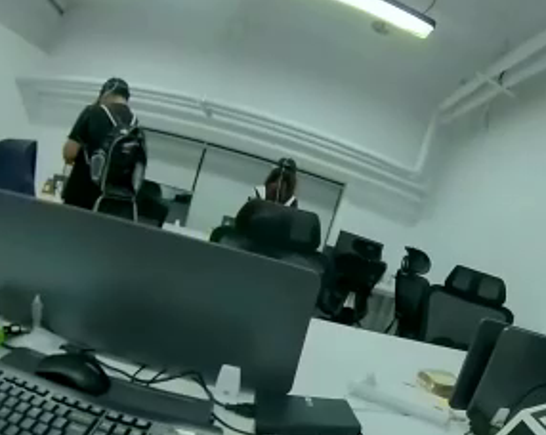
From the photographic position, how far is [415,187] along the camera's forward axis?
131.60 inches

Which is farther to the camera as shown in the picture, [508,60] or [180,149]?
[180,149]

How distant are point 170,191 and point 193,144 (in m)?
0.653

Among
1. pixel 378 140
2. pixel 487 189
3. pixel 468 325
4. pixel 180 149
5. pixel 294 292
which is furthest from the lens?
pixel 180 149

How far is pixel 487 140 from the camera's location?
2.409m

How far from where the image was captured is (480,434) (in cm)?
36.0

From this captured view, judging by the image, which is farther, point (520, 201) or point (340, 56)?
point (340, 56)

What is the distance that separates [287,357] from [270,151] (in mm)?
3384

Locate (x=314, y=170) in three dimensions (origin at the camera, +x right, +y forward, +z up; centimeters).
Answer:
(48.9, 367.8, 58.7)

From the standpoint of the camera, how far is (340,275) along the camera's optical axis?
8.794ft

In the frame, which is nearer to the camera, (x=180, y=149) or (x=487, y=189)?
(x=487, y=189)

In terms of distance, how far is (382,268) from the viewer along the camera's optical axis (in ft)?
8.647

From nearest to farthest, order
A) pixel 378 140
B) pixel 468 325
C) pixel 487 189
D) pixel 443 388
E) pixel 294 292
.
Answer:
pixel 294 292 < pixel 443 388 < pixel 468 325 < pixel 487 189 < pixel 378 140

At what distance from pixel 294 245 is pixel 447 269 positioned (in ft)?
6.383

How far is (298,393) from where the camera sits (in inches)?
20.04

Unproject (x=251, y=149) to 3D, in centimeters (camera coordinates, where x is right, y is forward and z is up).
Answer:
(-27.8, 376.0, 82.9)

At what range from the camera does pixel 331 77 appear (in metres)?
3.261

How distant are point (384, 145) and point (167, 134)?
105.86 inches

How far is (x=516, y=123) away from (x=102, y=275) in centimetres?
299.2

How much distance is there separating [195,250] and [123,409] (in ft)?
0.837

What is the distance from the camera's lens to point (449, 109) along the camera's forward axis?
9.378 feet

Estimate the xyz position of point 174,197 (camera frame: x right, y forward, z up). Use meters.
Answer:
(-1.222, 3.821, 0.271)

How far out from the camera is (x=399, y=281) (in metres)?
1.925
